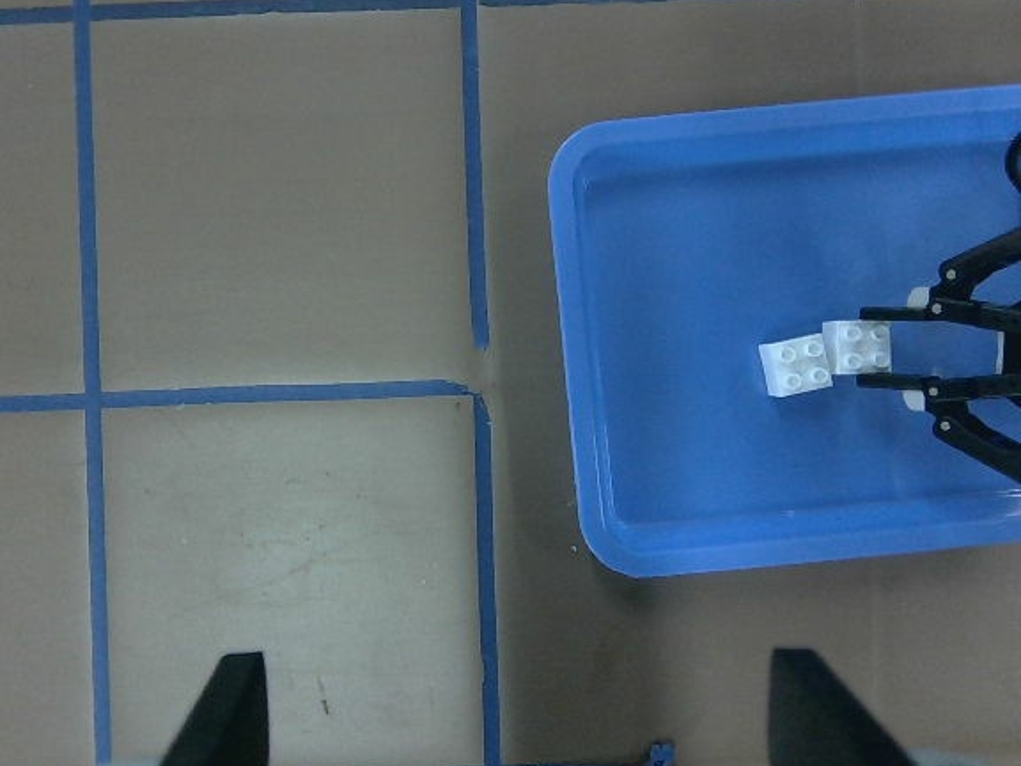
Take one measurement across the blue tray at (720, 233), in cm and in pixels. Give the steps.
Physical span ≈ 26.2 cm
Opposite edges: (781, 107), (821, 559)
Apparent span = √((821 − 781)² + (559 − 107)²) = 454 px
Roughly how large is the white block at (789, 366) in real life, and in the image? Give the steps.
Physical span ≈ 3.6 cm
Opposite edges: (765, 372), (826, 359)
Apparent span = √((826 − 765)² + (372 − 359)²) = 62 px
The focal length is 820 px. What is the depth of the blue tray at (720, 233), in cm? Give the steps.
Depth = focal length × physical span ÷ apparent span = 820 × 26.2 ÷ 454 = 47.3 cm
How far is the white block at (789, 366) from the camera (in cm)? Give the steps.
Depth = focal length × physical span ÷ apparent span = 820 × 3.6 ÷ 62 = 47.6 cm
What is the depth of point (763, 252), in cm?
50.8
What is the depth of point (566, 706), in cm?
50.9
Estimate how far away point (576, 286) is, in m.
0.479
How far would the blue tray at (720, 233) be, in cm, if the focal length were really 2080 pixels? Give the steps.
Depth = focal length × physical span ÷ apparent span = 2080 × 26.2 ÷ 454 = 120.0 cm
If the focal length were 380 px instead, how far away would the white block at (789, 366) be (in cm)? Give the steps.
Depth = focal length × physical span ÷ apparent span = 380 × 3.6 ÷ 62 = 22.1 cm
